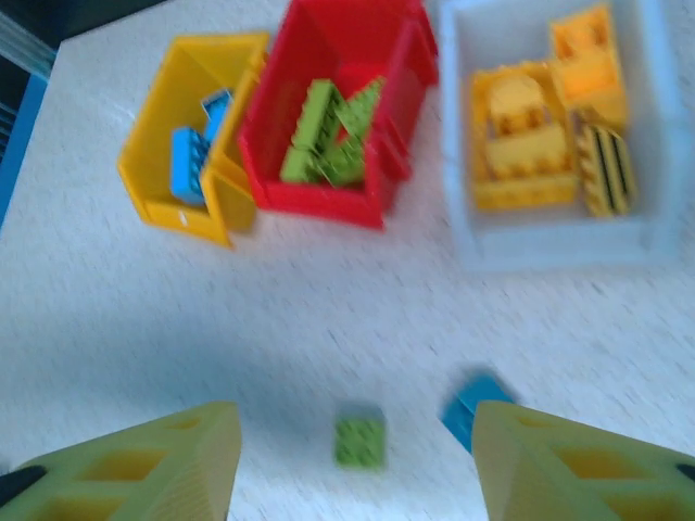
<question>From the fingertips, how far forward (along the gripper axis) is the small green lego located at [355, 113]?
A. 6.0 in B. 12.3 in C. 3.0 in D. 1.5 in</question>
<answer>B</answer>
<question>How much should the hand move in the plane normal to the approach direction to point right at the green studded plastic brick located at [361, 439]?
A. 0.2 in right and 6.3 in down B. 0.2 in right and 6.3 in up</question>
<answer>A</answer>
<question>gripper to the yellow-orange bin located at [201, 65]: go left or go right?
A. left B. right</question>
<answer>A</answer>
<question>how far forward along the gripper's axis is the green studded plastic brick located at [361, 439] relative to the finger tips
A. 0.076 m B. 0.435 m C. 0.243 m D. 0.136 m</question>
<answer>D</answer>
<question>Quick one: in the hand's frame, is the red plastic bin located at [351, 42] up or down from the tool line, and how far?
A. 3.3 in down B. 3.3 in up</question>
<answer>B</answer>
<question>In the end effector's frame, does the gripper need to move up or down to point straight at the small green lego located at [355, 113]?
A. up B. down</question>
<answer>A</answer>
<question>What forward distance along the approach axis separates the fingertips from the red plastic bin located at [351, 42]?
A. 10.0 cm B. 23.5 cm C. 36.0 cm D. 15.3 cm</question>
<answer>C</answer>
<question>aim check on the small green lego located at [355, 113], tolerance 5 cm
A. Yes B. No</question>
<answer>A</answer>
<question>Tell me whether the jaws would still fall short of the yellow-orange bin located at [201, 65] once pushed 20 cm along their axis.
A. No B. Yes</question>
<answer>B</answer>
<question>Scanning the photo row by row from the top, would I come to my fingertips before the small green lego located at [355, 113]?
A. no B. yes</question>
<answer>A</answer>
